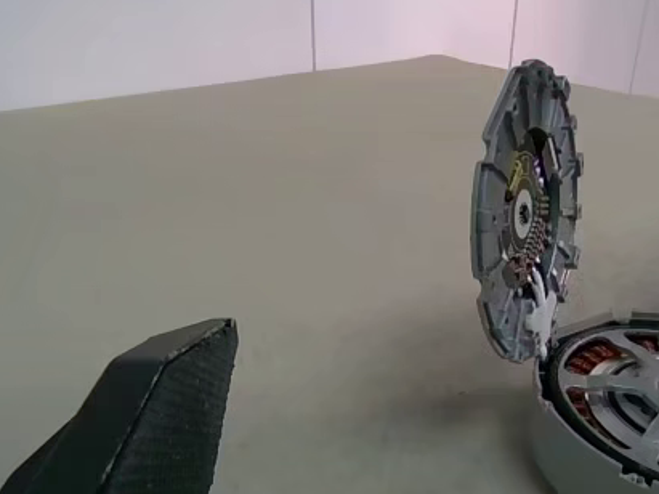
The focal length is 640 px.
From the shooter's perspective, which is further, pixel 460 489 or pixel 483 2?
pixel 483 2

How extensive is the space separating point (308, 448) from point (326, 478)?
16 mm

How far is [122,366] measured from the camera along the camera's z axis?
0.251 ft

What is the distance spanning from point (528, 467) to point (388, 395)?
5.9cm

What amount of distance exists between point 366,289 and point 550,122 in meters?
0.152

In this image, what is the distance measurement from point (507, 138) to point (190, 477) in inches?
4.89

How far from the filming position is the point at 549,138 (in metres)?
0.185

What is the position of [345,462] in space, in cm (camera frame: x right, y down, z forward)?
(0.5, 7.2, 20.7)

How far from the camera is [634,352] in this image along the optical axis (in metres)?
0.197

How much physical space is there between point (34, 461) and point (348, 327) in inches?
8.65

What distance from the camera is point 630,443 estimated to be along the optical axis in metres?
0.161

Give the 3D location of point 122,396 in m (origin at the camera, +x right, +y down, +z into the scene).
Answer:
(-0.023, 0.017, 0.070)

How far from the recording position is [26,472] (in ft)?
0.210

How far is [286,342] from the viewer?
0.272m

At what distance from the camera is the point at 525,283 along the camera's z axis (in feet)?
0.610

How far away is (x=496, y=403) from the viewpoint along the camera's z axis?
0.229 meters

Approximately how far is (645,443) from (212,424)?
12.6 centimetres

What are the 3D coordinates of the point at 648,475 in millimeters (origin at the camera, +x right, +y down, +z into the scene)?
(81, 59, 151)

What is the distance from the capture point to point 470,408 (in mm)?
228

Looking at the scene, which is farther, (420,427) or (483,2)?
(483,2)
